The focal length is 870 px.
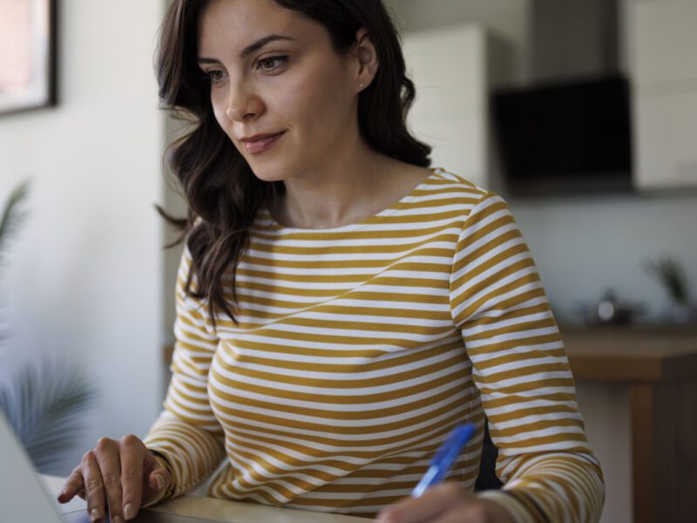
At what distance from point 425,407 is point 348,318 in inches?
5.5

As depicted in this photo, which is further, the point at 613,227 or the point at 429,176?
the point at 613,227

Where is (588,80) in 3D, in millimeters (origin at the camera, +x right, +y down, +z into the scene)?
(1041, -787, 3847)

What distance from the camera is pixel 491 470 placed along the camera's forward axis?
119cm

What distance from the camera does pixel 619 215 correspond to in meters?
4.12

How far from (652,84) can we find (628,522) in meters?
2.46

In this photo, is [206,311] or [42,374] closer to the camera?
[206,311]

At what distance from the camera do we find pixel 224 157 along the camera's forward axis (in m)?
1.24

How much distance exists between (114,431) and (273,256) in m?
1.52

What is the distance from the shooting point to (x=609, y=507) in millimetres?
1789

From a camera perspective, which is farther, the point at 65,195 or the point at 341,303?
the point at 65,195

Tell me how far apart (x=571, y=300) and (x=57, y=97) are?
2.67 m

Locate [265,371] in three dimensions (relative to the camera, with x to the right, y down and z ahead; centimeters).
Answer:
(-10, 14, 108)

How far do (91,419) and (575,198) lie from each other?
8.62 ft

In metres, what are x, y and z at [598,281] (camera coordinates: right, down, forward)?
(1.18, 0.09, 4.18)

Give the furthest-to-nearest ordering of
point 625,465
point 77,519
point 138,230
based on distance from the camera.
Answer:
1. point 138,230
2. point 625,465
3. point 77,519

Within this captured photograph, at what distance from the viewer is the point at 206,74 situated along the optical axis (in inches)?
45.4

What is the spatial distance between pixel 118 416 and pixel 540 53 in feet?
9.39

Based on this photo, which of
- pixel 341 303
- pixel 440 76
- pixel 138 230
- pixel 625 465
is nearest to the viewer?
pixel 341 303

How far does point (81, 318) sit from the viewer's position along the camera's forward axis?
8.28ft

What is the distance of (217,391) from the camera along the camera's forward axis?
112 centimetres

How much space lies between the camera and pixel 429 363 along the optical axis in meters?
1.04

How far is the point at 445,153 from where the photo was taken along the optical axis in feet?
13.3
